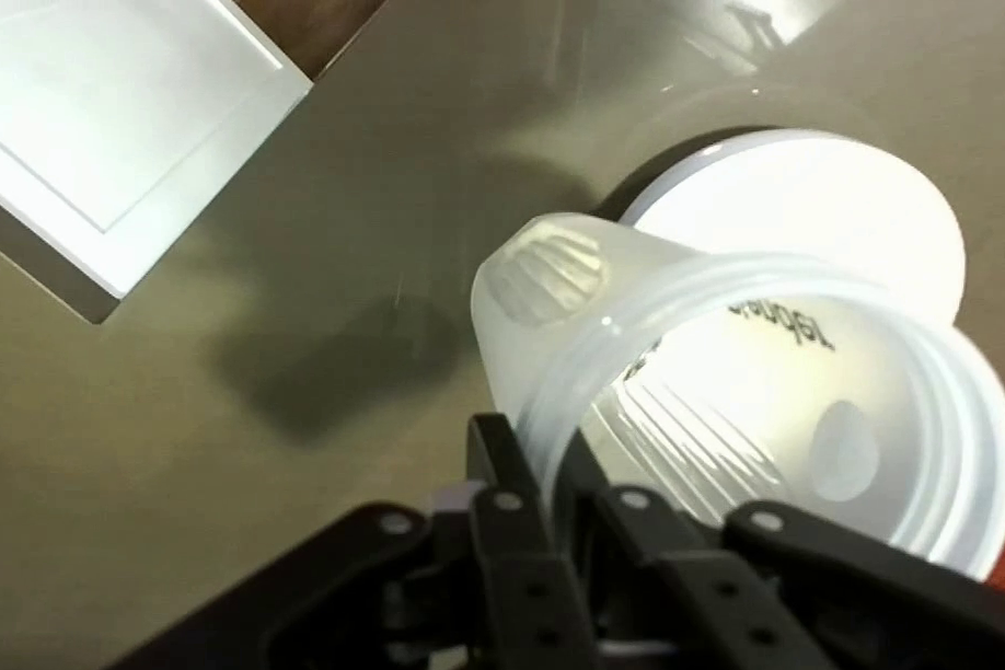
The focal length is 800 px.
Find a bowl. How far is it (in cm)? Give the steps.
Position in the image: (819, 196)
Edge pixels: (675, 164), (964, 250)
Size in the image = √((964 − 675)² + (250 − 164)²) = 302 px
Actual size ≈ 13.0 cm
Depth = focal length × actual size / size in the image = 800 × 13.0 / 302 = 34.4 cm
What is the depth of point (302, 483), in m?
0.54
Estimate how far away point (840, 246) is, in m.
0.37
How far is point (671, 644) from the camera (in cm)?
9.8
